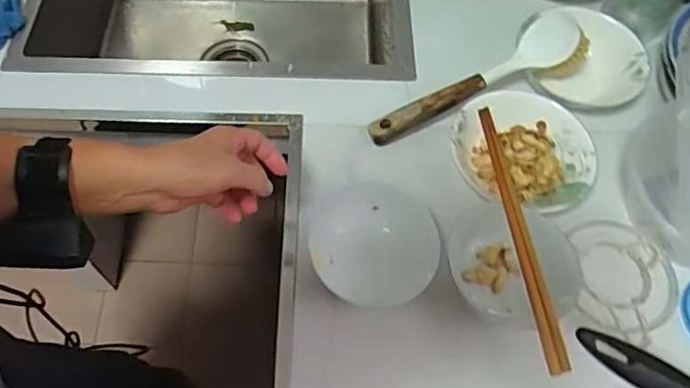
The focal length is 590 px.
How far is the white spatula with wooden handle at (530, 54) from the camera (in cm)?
61.9
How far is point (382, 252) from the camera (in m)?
0.510
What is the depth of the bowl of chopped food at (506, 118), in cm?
59.5
